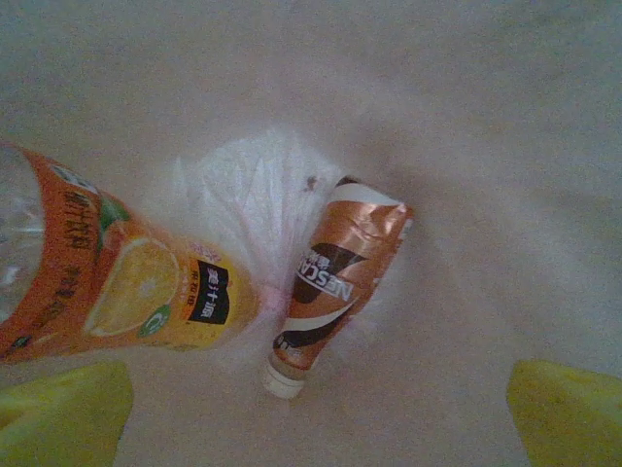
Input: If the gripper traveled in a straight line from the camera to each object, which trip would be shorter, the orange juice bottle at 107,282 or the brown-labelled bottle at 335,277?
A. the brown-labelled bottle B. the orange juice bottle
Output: B
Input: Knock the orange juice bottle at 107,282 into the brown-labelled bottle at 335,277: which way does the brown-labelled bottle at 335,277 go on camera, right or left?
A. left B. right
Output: B
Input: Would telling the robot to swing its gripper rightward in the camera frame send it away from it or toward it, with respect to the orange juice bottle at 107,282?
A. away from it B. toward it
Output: A
